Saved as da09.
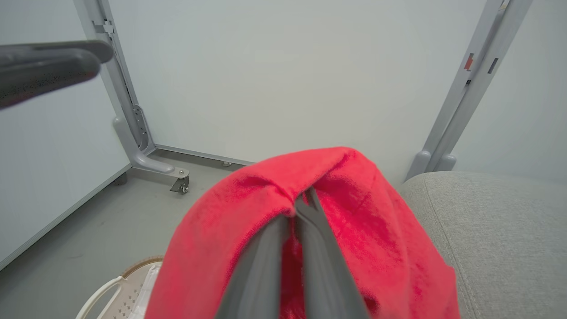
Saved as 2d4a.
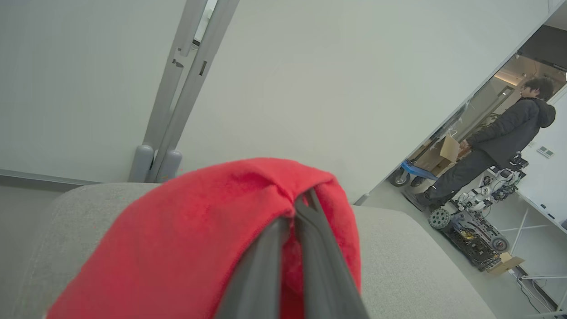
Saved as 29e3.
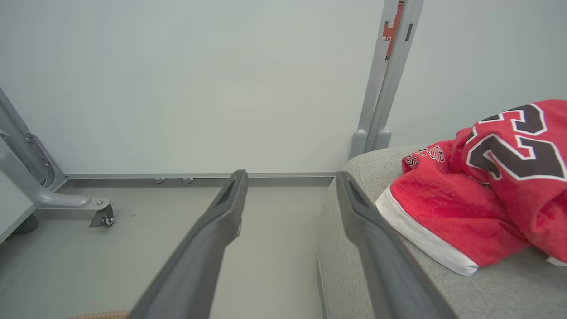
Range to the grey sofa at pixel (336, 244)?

319 millimetres

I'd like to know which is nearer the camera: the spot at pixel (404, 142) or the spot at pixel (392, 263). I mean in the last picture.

the spot at pixel (392, 263)

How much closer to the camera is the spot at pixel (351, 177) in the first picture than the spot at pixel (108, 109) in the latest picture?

469 millimetres

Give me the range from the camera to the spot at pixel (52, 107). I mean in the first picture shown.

504 millimetres

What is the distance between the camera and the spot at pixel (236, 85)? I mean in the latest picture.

546 millimetres

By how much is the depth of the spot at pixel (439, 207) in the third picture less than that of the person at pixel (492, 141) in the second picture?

1788 millimetres

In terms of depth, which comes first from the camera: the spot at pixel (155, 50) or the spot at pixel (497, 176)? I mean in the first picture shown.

the spot at pixel (497, 176)

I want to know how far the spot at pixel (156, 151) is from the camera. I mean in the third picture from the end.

966 millimetres

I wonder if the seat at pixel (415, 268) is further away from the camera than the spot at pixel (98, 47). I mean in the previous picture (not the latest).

yes

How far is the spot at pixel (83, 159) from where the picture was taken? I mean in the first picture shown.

597 millimetres

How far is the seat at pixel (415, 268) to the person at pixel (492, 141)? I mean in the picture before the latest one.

2186 millimetres

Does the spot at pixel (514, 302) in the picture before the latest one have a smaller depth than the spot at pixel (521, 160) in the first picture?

no

